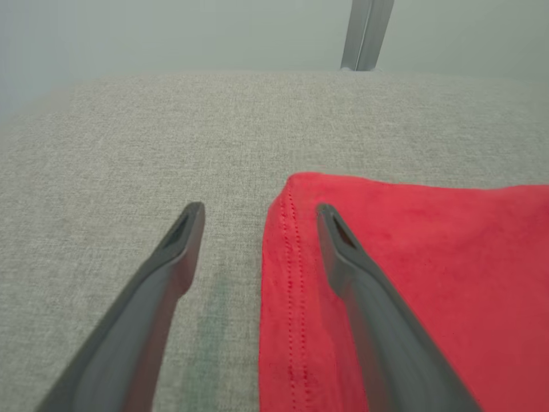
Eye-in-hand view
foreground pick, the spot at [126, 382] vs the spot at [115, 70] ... the spot at [126, 382]
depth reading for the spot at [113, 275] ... 13 cm
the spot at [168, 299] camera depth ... 7 cm
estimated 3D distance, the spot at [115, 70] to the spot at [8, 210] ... 56 cm
